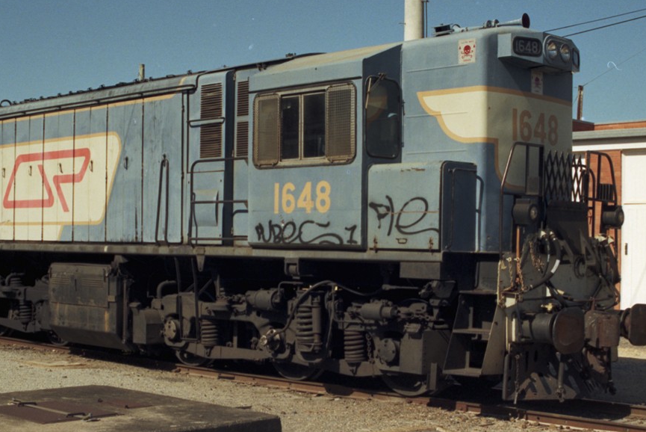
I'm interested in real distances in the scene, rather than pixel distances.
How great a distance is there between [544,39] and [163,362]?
7.27 meters

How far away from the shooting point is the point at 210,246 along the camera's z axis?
472 inches

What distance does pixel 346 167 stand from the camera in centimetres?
1042

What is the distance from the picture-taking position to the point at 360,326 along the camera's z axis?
34.8ft

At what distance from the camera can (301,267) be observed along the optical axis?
10.9m

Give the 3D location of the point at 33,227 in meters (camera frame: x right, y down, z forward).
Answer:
(-4.82, 0.19, 15.31)

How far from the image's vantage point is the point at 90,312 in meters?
13.9

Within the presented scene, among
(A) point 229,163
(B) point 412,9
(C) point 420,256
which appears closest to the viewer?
(C) point 420,256

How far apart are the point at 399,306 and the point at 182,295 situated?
369cm

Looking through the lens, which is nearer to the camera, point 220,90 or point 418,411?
point 418,411

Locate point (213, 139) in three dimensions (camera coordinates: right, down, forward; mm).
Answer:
(-1465, -1021, 12418)

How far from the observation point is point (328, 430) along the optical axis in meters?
9.16

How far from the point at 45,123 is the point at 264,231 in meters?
5.76

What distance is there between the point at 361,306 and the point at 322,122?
2.14 metres

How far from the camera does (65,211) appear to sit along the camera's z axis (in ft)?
48.1

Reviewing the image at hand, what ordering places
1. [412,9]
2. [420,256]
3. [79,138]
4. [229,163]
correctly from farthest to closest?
[412,9] > [79,138] > [229,163] > [420,256]

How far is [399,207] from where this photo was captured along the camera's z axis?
1006cm

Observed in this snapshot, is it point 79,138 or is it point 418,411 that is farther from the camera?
point 79,138

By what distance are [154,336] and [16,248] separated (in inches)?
133

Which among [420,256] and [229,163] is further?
[229,163]

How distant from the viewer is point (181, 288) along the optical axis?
1302cm

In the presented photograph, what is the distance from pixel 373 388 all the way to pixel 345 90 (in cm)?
386

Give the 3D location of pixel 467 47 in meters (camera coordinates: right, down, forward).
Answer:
(1.57, -1.83, 10.27)
